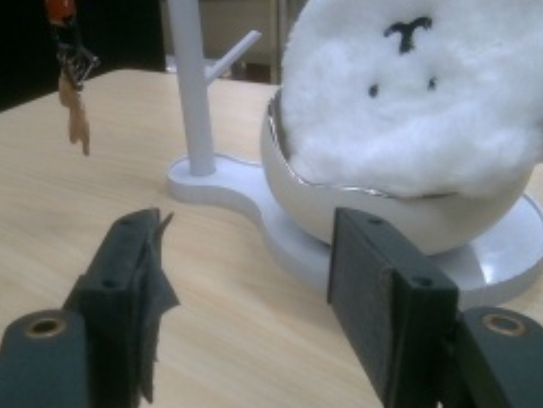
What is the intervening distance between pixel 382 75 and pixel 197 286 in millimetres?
147

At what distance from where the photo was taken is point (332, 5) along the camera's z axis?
0.25 metres

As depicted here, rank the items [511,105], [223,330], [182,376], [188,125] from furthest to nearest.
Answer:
[188,125] → [223,330] → [182,376] → [511,105]

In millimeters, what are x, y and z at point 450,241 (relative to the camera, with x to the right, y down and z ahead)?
(81, 17, 230)

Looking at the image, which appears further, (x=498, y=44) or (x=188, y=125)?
(x=188, y=125)

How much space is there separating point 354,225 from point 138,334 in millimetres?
47

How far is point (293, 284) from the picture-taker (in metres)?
0.27

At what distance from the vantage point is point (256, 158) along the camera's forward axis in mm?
406

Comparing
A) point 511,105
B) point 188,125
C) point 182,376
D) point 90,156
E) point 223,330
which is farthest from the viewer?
point 90,156

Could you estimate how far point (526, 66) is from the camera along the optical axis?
0.608 ft

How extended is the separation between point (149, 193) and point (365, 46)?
197 mm

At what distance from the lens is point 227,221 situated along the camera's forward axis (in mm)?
324

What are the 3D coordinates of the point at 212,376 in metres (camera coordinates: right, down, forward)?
(-0.027, 0.079, 0.214)

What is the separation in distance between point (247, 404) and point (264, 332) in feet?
0.14

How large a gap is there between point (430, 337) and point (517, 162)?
122mm

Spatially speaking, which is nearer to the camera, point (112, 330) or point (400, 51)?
point (112, 330)

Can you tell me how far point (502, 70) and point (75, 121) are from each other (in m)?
0.22

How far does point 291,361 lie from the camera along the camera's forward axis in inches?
8.77

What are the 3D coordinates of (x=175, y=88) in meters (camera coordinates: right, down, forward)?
(-0.121, -0.145, 0.586)

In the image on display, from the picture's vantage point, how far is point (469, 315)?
0.244 ft

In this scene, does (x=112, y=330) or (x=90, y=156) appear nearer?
(x=112, y=330)

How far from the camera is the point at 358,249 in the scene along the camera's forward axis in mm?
94

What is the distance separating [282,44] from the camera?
1.76 m
